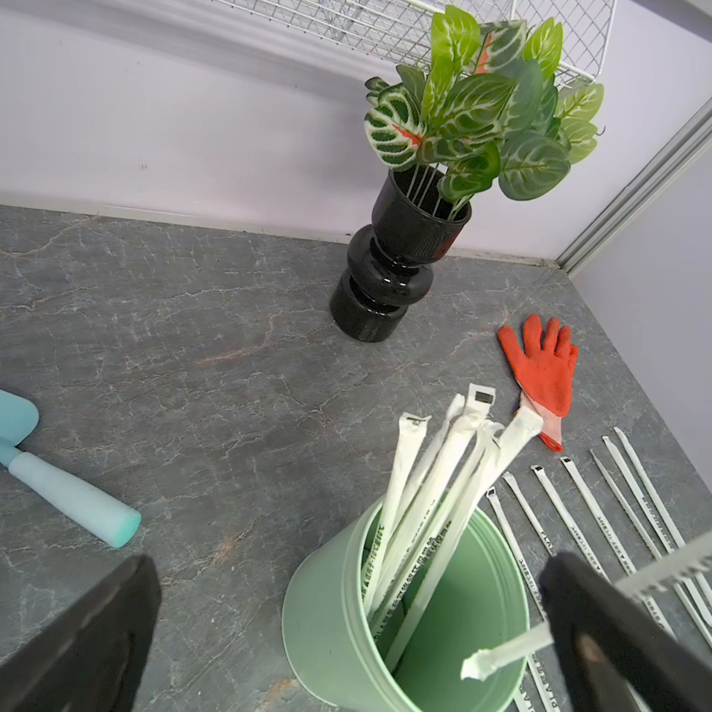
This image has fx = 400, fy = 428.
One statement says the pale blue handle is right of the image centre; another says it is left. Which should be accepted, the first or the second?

the second

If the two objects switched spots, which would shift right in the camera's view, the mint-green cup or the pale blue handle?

the pale blue handle

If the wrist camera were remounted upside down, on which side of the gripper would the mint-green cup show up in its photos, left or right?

left

